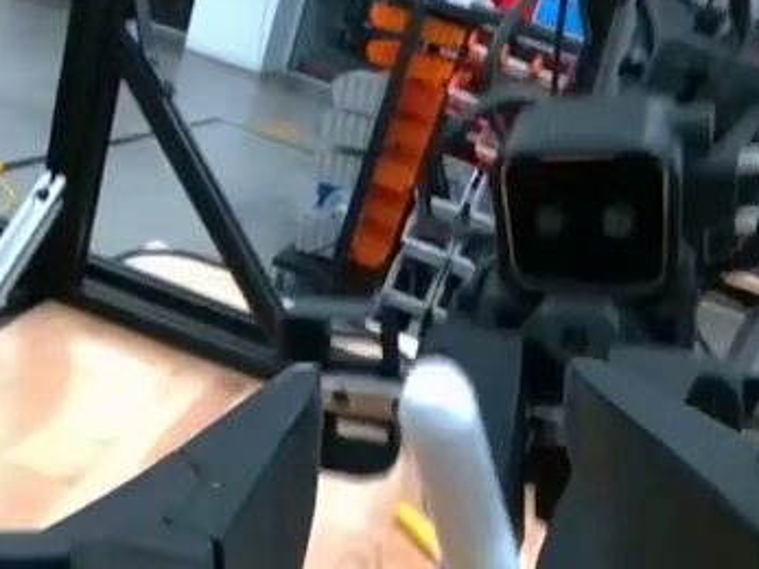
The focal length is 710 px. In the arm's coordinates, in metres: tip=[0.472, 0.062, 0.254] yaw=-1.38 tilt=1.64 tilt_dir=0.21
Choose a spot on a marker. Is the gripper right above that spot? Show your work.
Marker: pixel (440, 416)
Where the gripper would land: (435, 389)
Error right in the picture ≈ 0.001 m
Error up in the picture ≈ -0.005 m
Picture right, in the arm's axes = (cos(yaw), sin(yaw)) = (cos(-1.38), sin(-1.38)) = (0.190, -0.982)
Picture up, in the arm's axes = (-sin(yaw), cos(yaw)) = (0.982, 0.190)
Move = error right × picture right + error up × picture up = 0.001 × (0.190, -0.982) + (-0.005) × (0.982, 0.190) = (-0.005, -0.002) m
Target = tip + move = (0.472, 0.062) + (-0.005, -0.002) = (0.467, 0.060) m
Length of the move = √((-0.005)² + (-0.002)²) = 0.005 m
Lined up (within 0.02 m)? 0.005 < 0.02, so yes
